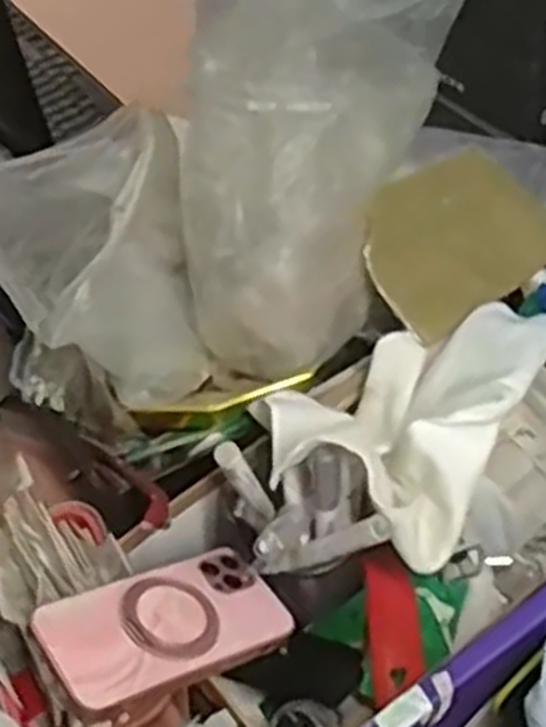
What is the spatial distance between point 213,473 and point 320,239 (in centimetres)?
16.8

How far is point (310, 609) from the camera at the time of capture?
2.153ft

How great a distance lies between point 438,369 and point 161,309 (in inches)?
7.86

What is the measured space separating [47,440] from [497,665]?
41.7cm

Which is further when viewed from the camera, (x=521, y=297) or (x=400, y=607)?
(x=521, y=297)

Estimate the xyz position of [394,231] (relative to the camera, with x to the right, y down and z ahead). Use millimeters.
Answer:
(89, -97, 708)

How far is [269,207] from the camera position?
0.617m

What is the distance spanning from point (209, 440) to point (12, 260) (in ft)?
0.562

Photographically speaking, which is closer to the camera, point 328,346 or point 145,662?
point 145,662

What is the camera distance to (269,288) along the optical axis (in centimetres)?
63.5

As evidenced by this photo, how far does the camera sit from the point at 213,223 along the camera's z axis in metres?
0.629

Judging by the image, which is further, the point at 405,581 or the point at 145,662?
the point at 405,581

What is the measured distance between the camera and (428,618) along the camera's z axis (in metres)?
0.626

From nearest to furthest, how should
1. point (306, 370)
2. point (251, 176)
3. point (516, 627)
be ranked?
point (516, 627) < point (251, 176) < point (306, 370)

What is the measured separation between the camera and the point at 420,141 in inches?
29.24

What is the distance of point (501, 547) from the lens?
2.201 feet

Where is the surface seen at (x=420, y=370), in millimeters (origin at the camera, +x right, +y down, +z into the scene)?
(100, 5, 664)

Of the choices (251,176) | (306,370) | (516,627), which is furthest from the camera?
(306,370)

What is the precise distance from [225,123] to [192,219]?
0.067m

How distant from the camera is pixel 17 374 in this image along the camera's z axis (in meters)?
0.661

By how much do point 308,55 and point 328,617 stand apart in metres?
0.361

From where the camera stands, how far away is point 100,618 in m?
0.555

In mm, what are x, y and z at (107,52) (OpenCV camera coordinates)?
(-235, -442, 1371)
